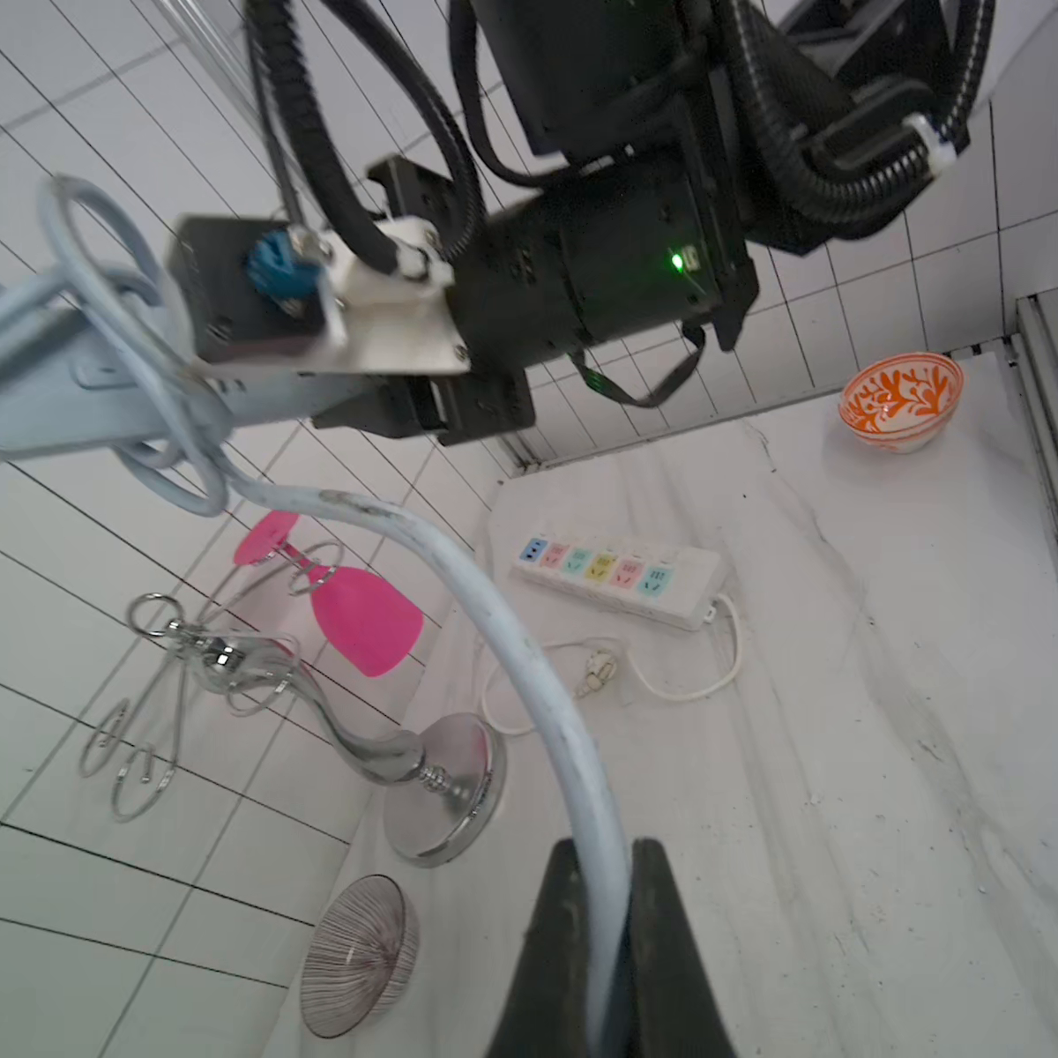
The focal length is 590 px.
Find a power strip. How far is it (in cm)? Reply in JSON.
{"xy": [651, 578], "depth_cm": 63.1}
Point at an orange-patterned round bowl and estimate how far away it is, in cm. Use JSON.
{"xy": [898, 402], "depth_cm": 62.6}
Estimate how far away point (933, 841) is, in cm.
40.8
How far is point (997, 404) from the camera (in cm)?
59.5
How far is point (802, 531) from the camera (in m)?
0.62
